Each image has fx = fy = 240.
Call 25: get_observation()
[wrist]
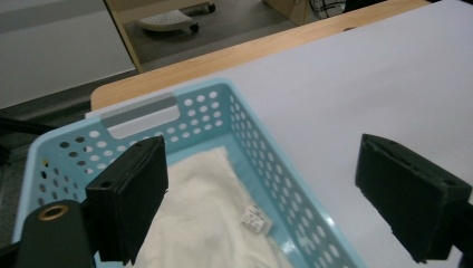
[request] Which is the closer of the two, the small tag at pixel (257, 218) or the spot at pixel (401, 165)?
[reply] spot at pixel (401, 165)
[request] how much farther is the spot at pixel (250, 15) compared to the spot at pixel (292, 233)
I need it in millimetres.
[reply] 1617
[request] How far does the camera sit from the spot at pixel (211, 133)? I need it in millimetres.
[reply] 323
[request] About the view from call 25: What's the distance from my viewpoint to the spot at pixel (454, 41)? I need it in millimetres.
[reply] 441
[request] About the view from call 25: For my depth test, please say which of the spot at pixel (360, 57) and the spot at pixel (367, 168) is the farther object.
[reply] spot at pixel (360, 57)
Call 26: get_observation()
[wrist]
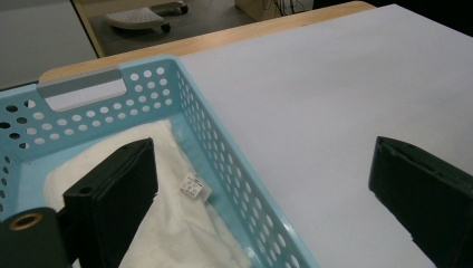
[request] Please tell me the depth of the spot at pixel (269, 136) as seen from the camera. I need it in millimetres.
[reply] 311
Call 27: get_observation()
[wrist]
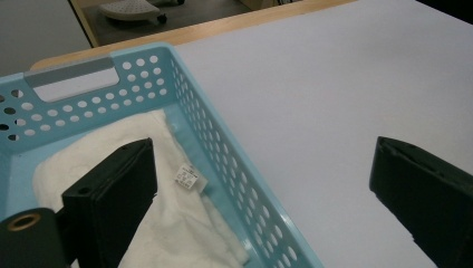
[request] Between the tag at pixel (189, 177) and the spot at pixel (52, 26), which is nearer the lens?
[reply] tag at pixel (189, 177)
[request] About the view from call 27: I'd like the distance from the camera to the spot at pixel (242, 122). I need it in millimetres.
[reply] 310
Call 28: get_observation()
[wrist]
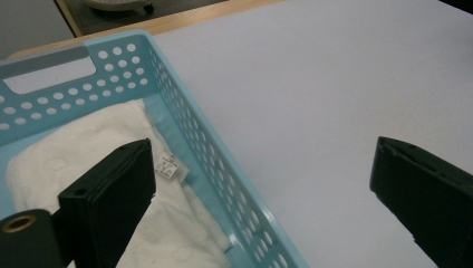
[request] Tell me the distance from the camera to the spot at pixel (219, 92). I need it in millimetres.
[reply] 326
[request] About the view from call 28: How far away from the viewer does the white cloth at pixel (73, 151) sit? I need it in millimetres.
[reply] 210
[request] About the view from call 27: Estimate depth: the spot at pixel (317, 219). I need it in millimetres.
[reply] 231
